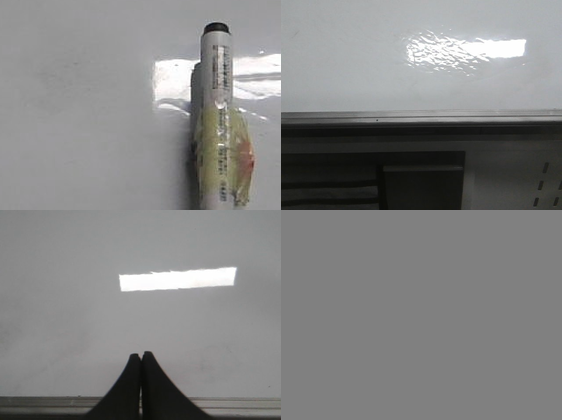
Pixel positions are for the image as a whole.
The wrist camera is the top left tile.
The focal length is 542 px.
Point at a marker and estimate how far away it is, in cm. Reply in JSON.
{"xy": [221, 135], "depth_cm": 25.6}
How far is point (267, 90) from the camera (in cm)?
29.5
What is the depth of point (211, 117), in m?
0.26
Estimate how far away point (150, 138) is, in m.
0.28
